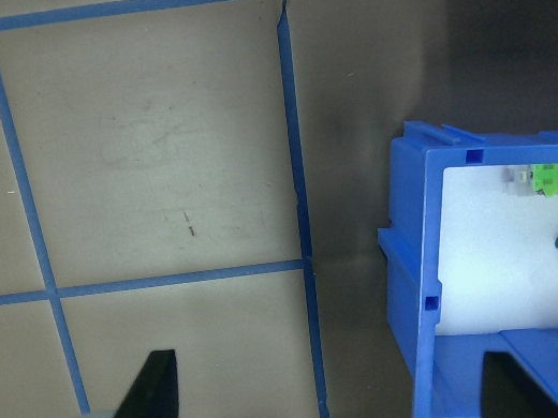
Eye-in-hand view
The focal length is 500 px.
**How far into the scene is the surface at (3, 58), counting from the camera?
A: 170.2 cm
B: 82.9 cm
C: 40.4 cm
D: 19.7 cm**
C

**Tell me the distance between the camera and the surface at (497, 214).
A: 43.1 cm
B: 64.0 cm**
A

**How distant is the surface at (228, 13) from the surface at (3, 58)?
A: 9.7 cm
B: 18.8 cm**
B

**how far away is the surface at (493, 293) from the camera in this shot
A: 75.2 cm
B: 44.8 cm
C: 26.7 cm
D: 126.2 cm**
B

